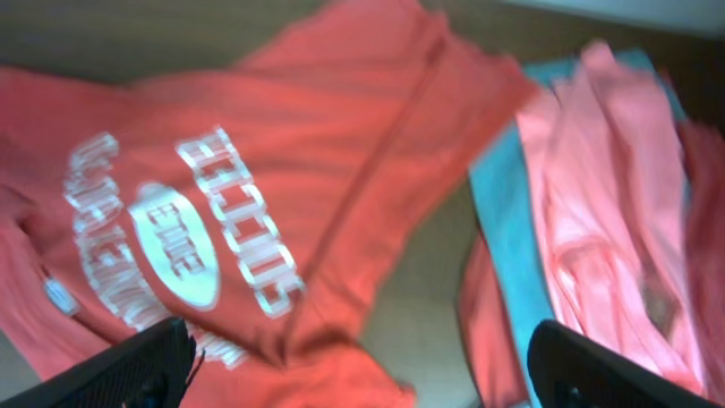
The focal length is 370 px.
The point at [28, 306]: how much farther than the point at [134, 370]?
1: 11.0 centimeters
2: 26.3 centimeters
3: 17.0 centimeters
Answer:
2
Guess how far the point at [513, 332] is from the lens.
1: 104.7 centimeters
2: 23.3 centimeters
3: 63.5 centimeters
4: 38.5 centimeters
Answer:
4
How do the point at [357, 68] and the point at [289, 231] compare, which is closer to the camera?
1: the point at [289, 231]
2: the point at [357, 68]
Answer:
1
